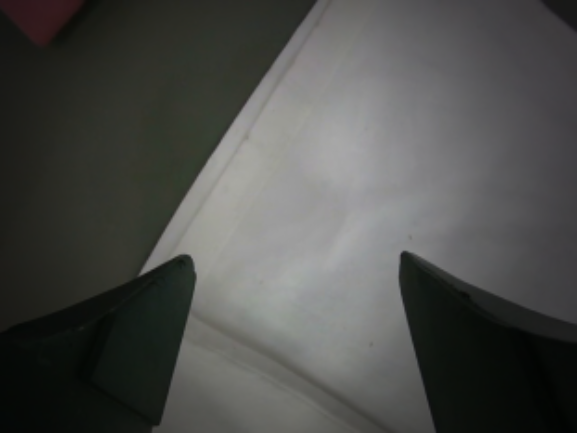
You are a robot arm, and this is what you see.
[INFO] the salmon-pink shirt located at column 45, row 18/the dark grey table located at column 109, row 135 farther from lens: dark grey table
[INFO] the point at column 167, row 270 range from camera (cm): 12.1
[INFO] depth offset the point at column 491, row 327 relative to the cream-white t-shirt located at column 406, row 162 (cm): -11.7
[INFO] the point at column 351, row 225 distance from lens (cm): 19.2
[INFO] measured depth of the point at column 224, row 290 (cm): 18.4
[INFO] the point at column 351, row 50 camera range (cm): 18.1
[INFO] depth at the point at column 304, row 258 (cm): 19.0
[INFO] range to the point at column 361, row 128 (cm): 18.7
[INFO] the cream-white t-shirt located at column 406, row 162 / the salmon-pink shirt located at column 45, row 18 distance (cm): 17.8
